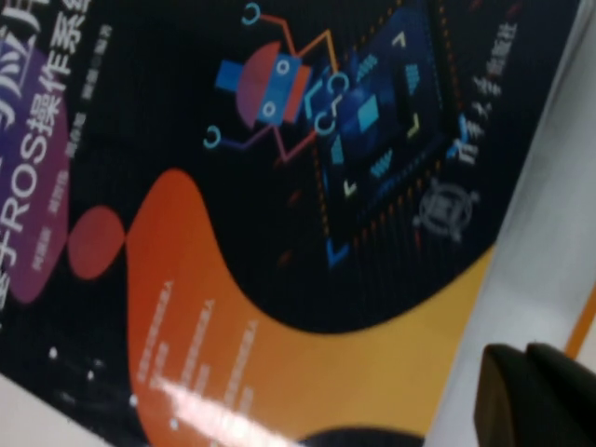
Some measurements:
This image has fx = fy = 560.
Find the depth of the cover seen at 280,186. 19.1 centimetres
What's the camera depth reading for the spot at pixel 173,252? 20.7 centimetres
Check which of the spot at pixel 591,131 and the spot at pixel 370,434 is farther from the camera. The spot at pixel 370,434
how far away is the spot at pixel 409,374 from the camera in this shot 17.0 centimetres
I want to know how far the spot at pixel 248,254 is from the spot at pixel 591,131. 10.9 centimetres
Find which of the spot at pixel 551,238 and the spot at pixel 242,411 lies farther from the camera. The spot at pixel 242,411
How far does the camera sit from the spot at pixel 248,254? 19.4 centimetres
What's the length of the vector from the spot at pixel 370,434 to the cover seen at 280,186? 8.4 centimetres
